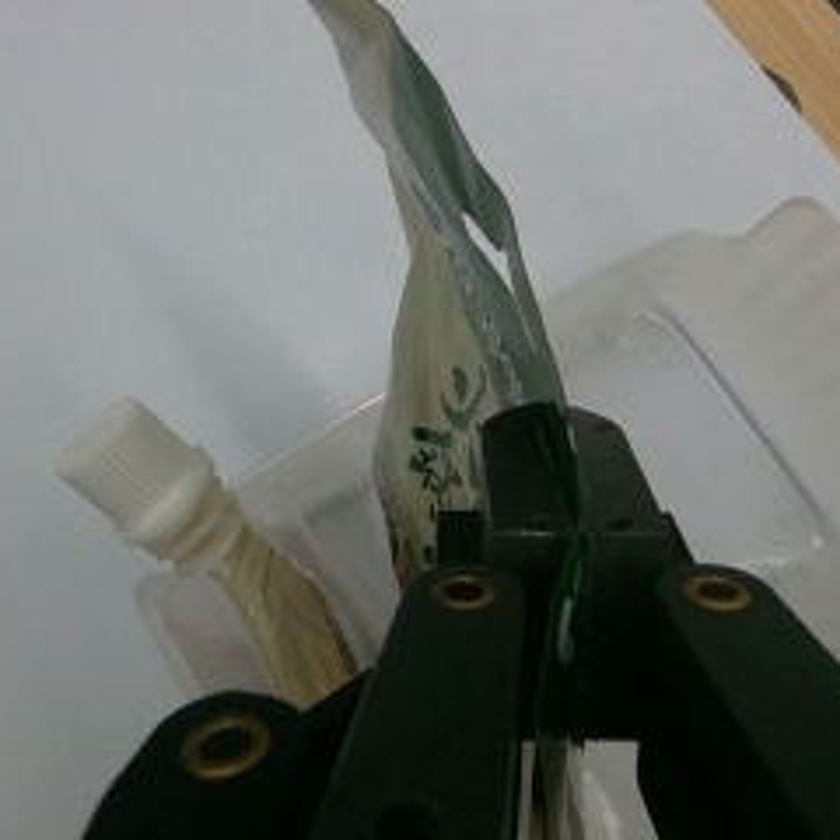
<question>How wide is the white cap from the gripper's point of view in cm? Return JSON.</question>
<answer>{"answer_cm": 2.0}</answer>
